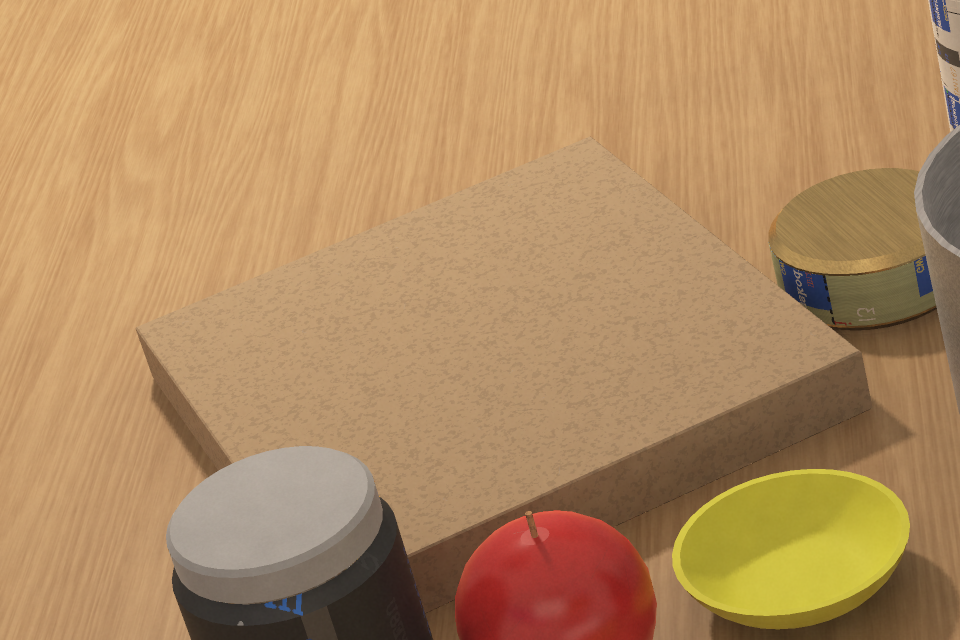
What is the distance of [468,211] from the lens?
50.31 inches

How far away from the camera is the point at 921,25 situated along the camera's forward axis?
1395mm

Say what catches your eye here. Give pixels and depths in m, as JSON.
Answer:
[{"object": "bowl", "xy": [792, 547], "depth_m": 1.040}, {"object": "jar", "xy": [293, 553], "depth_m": 0.920}]

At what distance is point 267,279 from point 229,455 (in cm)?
14.5

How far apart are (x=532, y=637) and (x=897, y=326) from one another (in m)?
0.28

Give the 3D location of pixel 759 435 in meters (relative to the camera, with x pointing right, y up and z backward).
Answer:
(0.112, -0.046, -1.095)

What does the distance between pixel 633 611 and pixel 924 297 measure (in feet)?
0.84

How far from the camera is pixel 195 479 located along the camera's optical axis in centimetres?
119.0

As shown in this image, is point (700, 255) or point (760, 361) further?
point (700, 255)

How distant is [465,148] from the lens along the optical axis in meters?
1.40

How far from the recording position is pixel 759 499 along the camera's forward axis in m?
1.05

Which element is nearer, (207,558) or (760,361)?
(207,558)

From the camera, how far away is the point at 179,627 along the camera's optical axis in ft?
3.60

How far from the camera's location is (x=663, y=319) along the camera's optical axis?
1154mm

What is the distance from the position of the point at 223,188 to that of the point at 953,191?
1.514ft

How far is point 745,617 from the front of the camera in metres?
0.98

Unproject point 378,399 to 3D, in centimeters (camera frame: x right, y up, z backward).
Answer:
(-4.3, -3.4, -115.4)

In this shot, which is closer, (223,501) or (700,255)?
(223,501)
